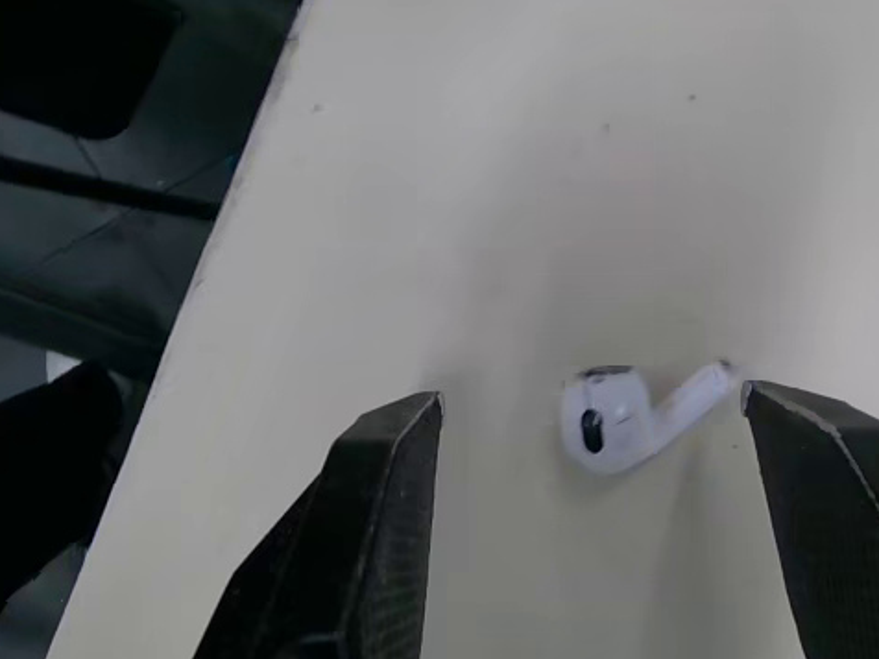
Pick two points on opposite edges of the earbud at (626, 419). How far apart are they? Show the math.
Actual span ≈ 2.6 cm
Edge pixels: (559, 422), (703, 416)
Apparent span = √((703 − 559)² + (422 − 416)²) = 144 px
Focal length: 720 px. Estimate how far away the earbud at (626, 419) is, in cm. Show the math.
Distance from the camera = focal length × actual span / apparent span = 720 × 2.6 / 144 = 13.0 cm
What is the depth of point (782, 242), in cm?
13.1
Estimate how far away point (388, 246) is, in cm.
13.1
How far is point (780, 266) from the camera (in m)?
0.131
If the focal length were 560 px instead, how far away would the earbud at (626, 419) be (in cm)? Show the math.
Distance from the camera = focal length × actual span / apparent span = 560 × 2.6 / 144 = 10.1 cm
